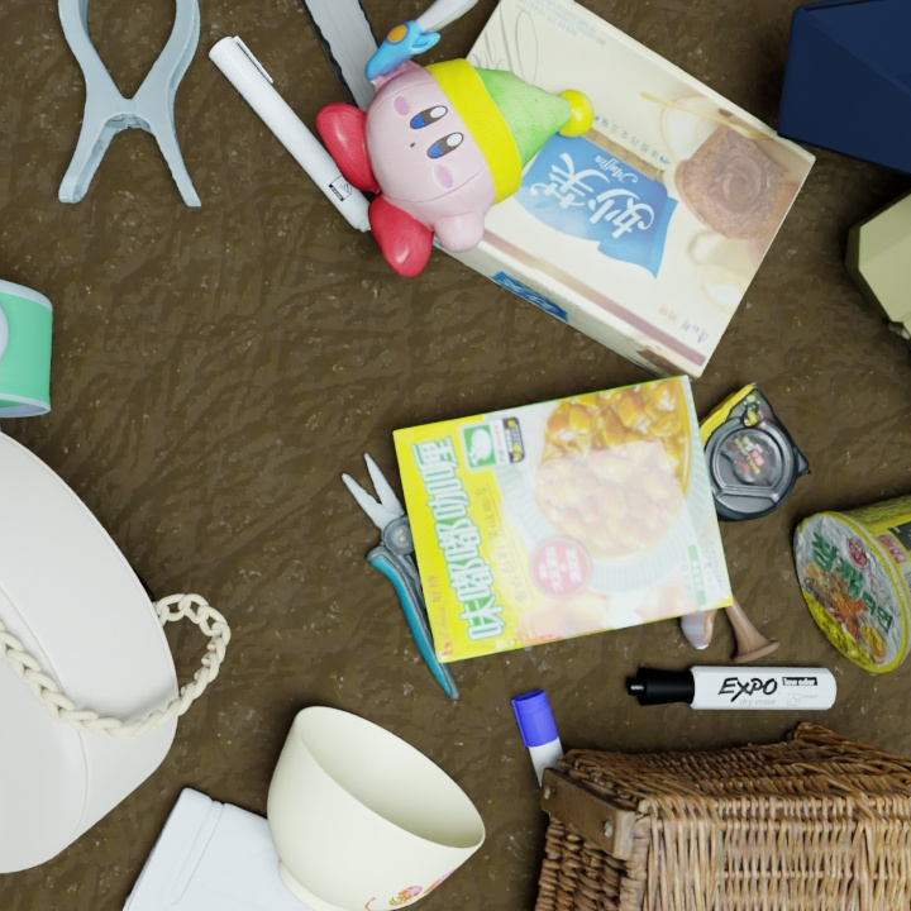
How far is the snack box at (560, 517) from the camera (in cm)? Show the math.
Edge pixels: (413, 541), (710, 483)
True span parallel to the image plane ≈ 16.9 cm
Span in the image = √((710 − 413)² + (541 − 483)²) = 303 px
Focal length ≈ 1160 px
Depth = focal length × true span ÷ span in the image = 1160 × 16.9 ÷ 303 = 64.7 cm
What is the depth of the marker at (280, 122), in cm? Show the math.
Edge pixels: (219, 40), (370, 229)
True span parallel to the image plane ≈ 13.9 cm
Span in the image = √((370 − 219)² + (229 − 40)²) = 242 px
Depth = focal length × true span ÷ span in the image = 1160 × 13.9 ÷ 242 = 66.6 cm
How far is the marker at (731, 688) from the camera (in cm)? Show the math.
Edge pixels: (627, 688), (837, 688)
True span parallel to the image plane ≈ 12.6 cm
Span in the image = 837 − 627 = 210 px
Depth = focal length × true span ÷ span in the image = 1160 × 12.6 ÷ 210 = 69.6 cm
